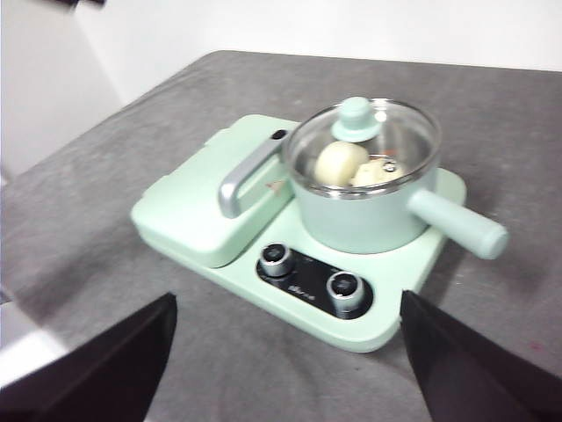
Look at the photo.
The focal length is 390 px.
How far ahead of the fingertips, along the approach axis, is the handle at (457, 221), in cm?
That'd be 21 cm.
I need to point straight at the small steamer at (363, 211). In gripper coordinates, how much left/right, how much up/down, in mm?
Go 71 mm right and 63 mm down.
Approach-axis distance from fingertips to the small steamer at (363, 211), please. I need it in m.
0.24 m along the approach axis.
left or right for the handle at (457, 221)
Going by the photo, right.
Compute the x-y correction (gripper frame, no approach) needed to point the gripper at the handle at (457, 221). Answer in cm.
You'd move 14 cm right and 6 cm down.
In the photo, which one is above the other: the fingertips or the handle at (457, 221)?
The handle at (457, 221) appears above the fingertips in the photo.
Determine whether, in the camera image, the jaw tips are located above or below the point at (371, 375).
In the camera image, the jaw tips are above the point at (371, 375).
